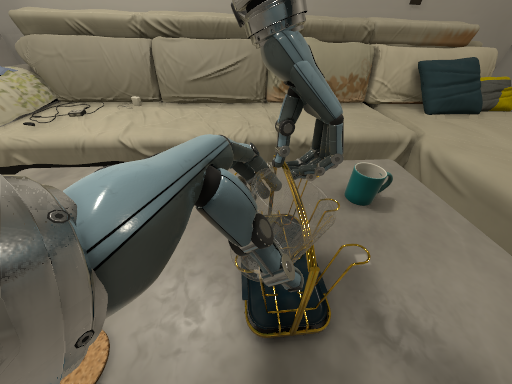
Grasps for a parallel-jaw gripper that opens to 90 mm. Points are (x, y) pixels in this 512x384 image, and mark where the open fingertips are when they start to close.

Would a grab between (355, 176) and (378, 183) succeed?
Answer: No

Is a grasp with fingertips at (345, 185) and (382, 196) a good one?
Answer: No

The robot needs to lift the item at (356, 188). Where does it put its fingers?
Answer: [[349, 174], [384, 186]]

